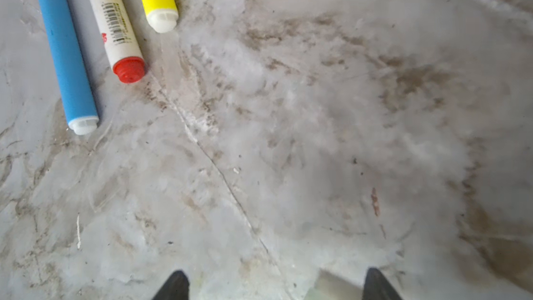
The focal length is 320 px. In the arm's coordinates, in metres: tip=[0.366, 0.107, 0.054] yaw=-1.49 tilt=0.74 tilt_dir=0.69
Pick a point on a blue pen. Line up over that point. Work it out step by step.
Blue pen: pixel (80, 111)
Going straight down, the gripper lands at: (316, 248)
Gap right in the picture ≈ -0.134 m
Gap up in the picture ≈ 0.057 m
Picture right, in the arm's axes = (cos(yaw), sin(yaw)) = (cos(-1.49), sin(-1.49)) = (0.081, -0.997)
Picture up, in the arm's axes = (-sin(yaw), cos(yaw)) = (0.997, 0.081)
Move = gap right * picture right + gap up * picture up = -0.134 * (0.081, -0.997) + 0.057 * (0.997, 0.081) = (0.046, 0.138) m
Goal = tip + move = (0.366, 0.107) + (0.046, 0.138) = (0.412, 0.245) m
Distance to move = sqrt(0.046^2 + 0.138^2) = 0.145 m
Lined up before the move (within 0.02 m)? 0.145 >= 0.02, so no
